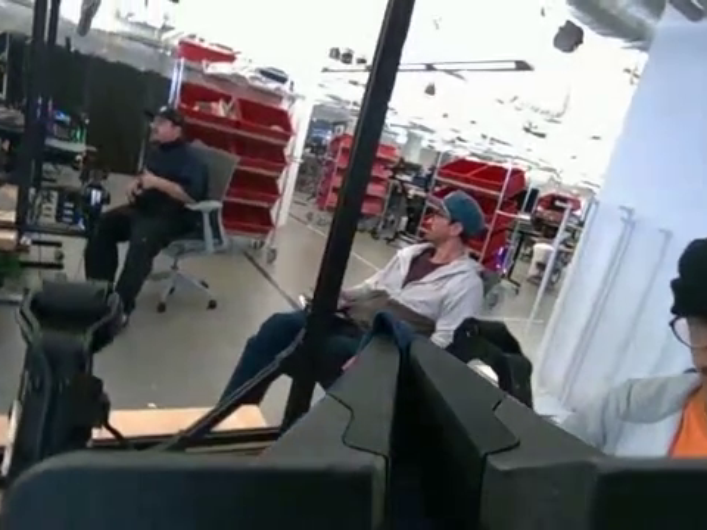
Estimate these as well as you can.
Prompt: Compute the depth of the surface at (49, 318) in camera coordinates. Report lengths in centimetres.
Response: Depth: 48 cm.

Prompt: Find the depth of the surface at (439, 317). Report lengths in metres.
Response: The depth is 1.80 m.

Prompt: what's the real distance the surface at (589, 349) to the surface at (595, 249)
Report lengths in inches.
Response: approx 27 in

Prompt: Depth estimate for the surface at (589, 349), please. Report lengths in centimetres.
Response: Its depth is about 316 cm.

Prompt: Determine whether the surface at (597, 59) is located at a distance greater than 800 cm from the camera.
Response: Nope

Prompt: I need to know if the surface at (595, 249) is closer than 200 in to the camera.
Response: Yep

